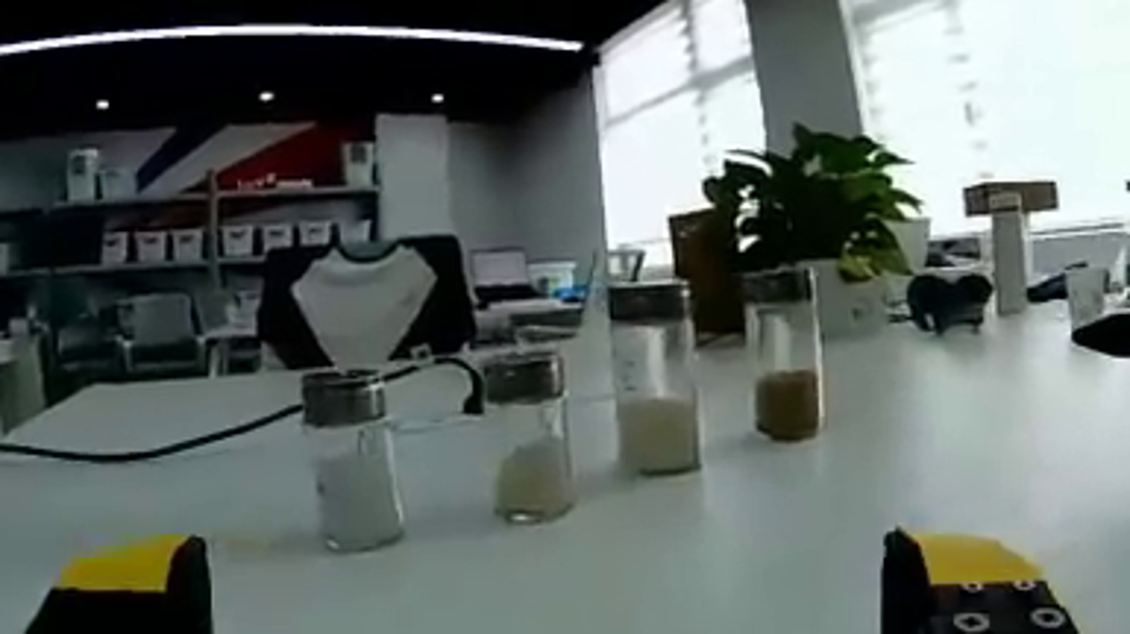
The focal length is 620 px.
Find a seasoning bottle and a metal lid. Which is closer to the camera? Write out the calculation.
Seasoning bottle: at (653, 336), depth ~ 37.1 cm
Metal lid: at (339, 394), depth ~ 28.0 cm
Depths: 28.0 < 37.1
Answer: metal lid
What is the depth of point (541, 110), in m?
5.216
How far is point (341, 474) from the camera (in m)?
0.277
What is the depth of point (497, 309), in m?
3.129
